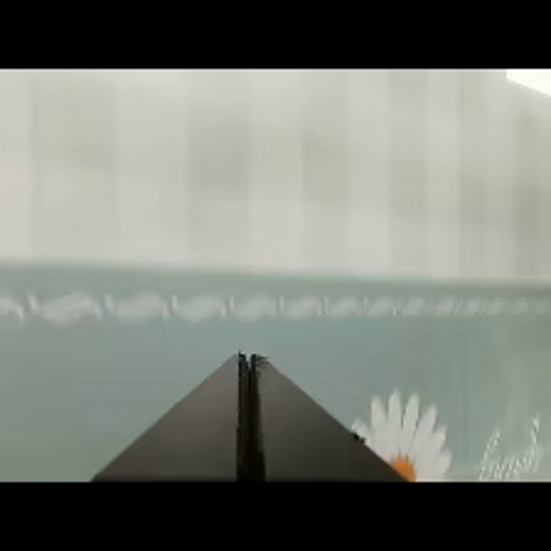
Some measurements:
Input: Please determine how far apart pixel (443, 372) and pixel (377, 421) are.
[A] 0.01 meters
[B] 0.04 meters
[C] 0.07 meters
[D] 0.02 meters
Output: C
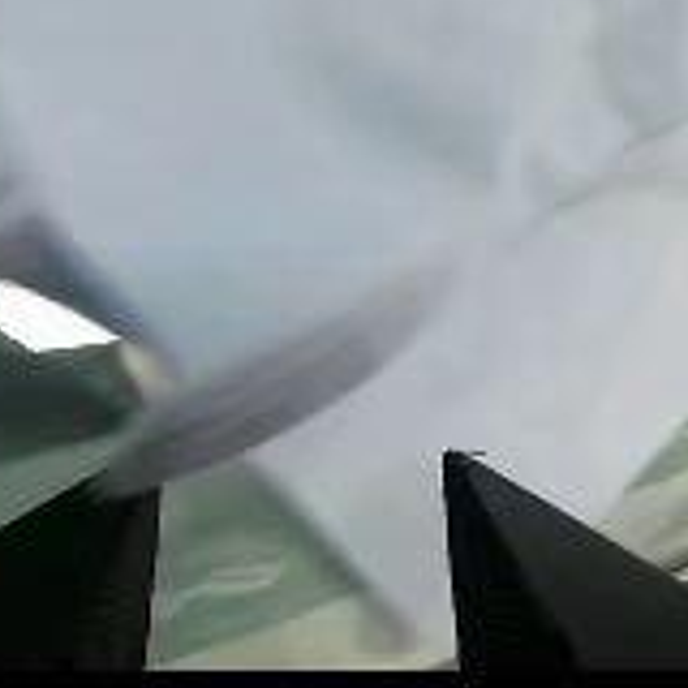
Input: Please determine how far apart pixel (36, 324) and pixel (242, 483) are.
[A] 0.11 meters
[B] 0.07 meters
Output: B
